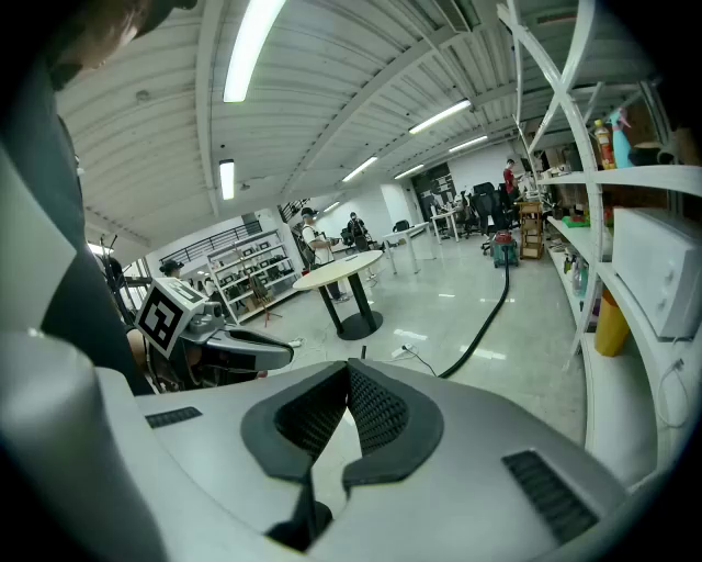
Could you estimate how far pixel (276, 310) is from the camera in centimetres?
384
Could you estimate how far pixel (318, 338) is from the camera in centimetres?
202
Could you estimate how far pixel (317, 314) is from the camera in centimetres?
275
